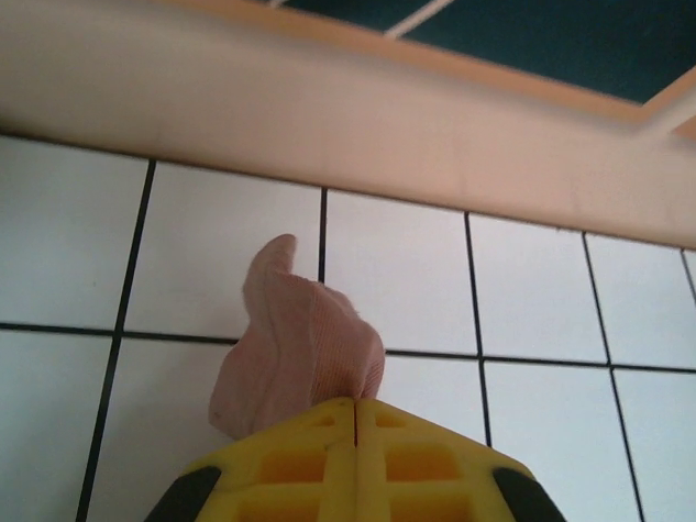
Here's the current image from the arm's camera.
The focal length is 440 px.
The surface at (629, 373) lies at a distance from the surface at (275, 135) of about 27.5 cm.
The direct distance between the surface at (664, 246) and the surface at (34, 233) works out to 42.8 cm.
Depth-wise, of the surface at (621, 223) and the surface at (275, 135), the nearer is the surface at (275, 135).
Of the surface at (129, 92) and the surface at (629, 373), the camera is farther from the surface at (629, 373).
